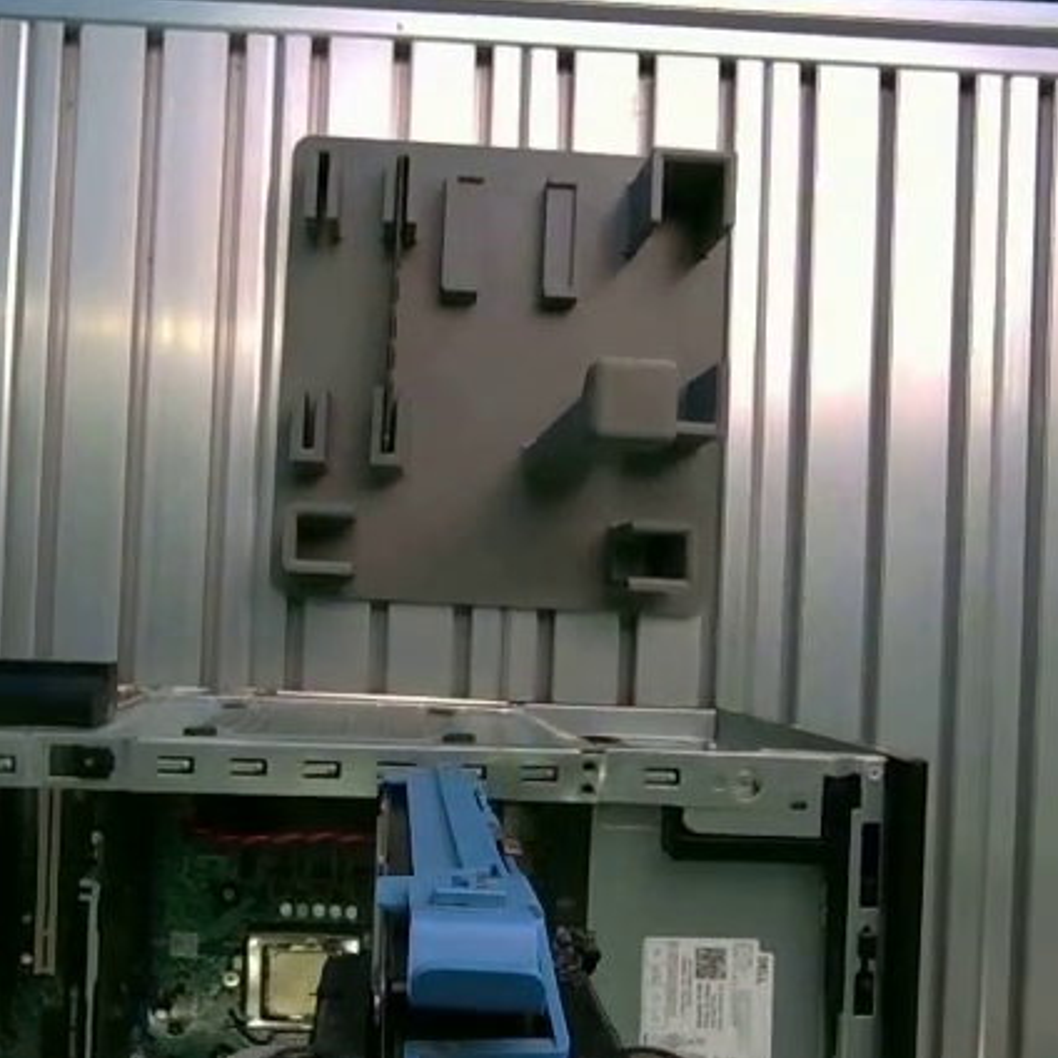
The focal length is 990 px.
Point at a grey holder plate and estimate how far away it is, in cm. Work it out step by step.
Pixel: (505, 378)
Endpoints: (494, 605), (512, 151)
Apparent span = √((512 − 494)² + (605 − 151)²) = 454 px
Actual span ≈ 21.4 cm
Depth = focal length × actual span ÷ apparent span = 990 × 21.4 ÷ 454 = 46.7 cm
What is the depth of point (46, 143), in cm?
46.5
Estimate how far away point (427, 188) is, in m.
0.459
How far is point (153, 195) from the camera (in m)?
0.467
